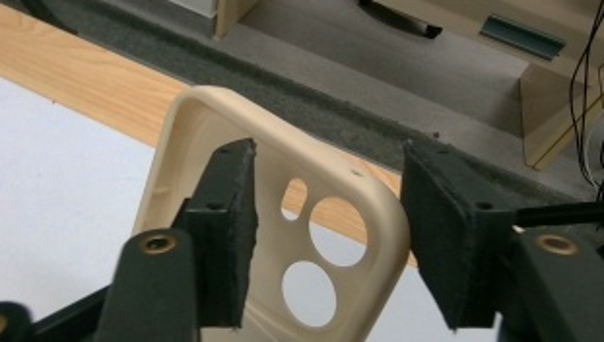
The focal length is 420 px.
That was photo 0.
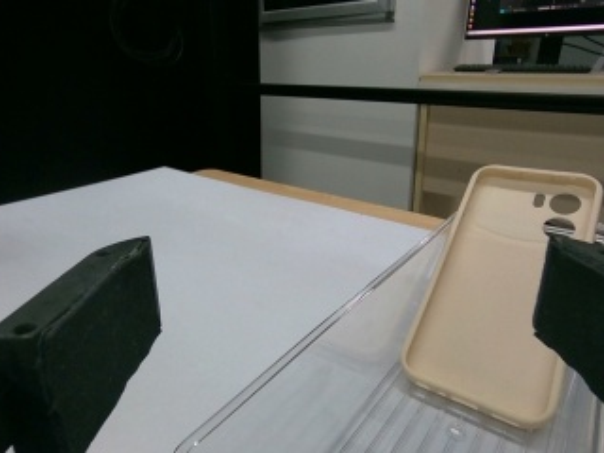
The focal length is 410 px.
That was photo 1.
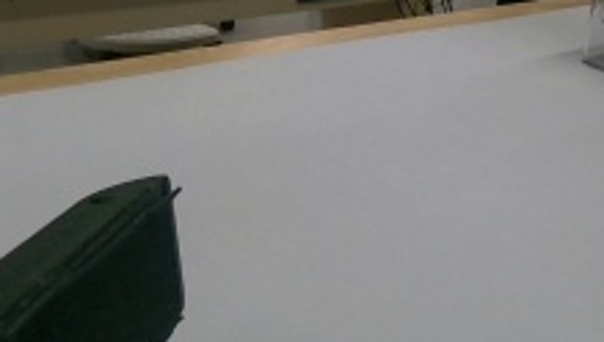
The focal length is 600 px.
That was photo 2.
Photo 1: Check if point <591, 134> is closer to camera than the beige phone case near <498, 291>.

No

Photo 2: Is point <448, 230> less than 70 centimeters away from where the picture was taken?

Yes

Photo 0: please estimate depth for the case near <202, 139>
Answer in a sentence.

Seen from the camera, the case near <202, 139> lies at a depth of 16 centimeters.

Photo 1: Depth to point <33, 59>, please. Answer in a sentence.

The photo places point <33, 59> at a depth of 123 centimeters.

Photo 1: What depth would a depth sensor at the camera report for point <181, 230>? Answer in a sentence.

Point <181, 230> lies at roughly 46 centimeters from the camera.

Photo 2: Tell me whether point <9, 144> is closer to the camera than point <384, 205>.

No

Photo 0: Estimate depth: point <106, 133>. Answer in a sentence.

The camera is separated from point <106, 133> by 30 centimeters.

